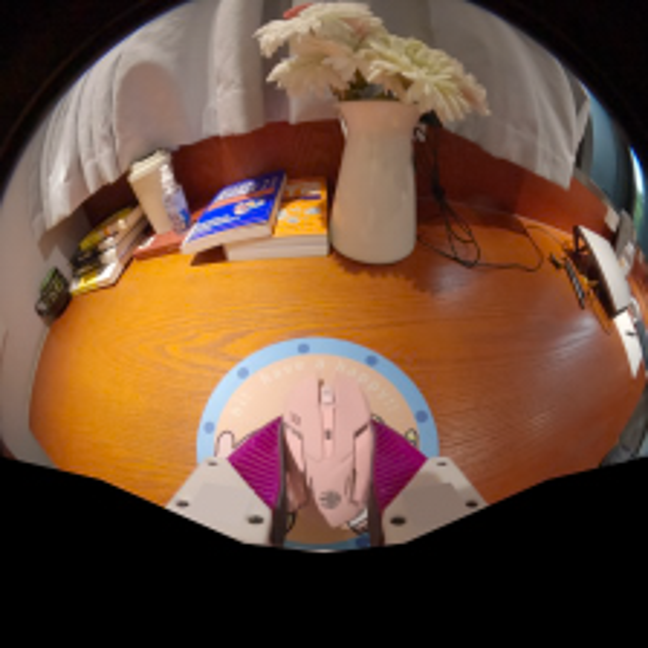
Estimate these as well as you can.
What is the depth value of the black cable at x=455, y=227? 15.5 inches
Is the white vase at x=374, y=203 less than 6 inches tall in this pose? no
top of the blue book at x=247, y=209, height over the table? 2.4 inches
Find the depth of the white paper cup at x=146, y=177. 11.2 inches
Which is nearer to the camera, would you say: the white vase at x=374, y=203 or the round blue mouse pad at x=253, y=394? the round blue mouse pad
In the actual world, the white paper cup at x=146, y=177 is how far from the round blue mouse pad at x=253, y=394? 15.5 inches
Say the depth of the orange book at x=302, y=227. 13.1 inches
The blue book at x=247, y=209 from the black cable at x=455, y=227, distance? 14.1 inches
